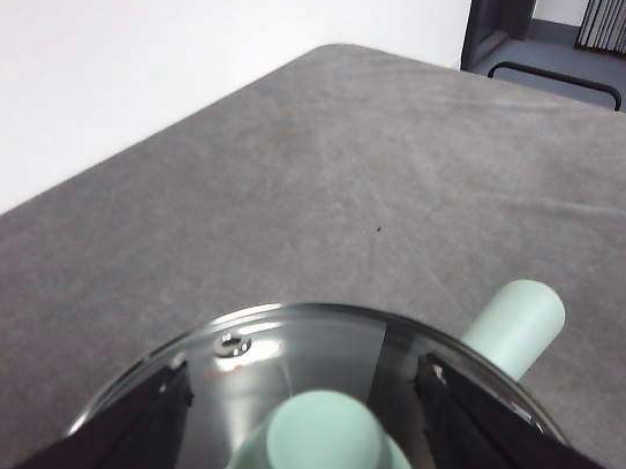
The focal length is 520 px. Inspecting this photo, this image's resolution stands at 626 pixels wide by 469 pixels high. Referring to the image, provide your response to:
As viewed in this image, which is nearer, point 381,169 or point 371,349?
point 371,349

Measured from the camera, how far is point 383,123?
0.613 m

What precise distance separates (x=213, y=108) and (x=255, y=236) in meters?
0.246

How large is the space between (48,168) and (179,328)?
9.24 inches

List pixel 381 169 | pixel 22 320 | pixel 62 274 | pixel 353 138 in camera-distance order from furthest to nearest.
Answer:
pixel 353 138 > pixel 381 169 > pixel 62 274 > pixel 22 320

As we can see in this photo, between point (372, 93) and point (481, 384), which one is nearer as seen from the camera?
point (481, 384)

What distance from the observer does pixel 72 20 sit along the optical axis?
45.8cm

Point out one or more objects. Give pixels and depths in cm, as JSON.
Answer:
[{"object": "lid", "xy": [274, 356], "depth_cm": 19.4}]

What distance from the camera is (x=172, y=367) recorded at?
0.367ft

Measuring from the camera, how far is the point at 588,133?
0.603 m

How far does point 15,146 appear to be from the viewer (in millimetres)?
459

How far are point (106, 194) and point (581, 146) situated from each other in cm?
49.8

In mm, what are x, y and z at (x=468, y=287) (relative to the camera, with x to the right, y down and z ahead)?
(122, 42, 413)

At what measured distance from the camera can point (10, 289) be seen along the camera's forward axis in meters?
0.398

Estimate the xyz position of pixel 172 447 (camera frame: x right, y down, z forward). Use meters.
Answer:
(-0.029, 0.044, 0.108)

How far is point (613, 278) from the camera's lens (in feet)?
1.395

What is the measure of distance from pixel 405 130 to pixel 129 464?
1.817 feet

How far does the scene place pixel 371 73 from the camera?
719mm
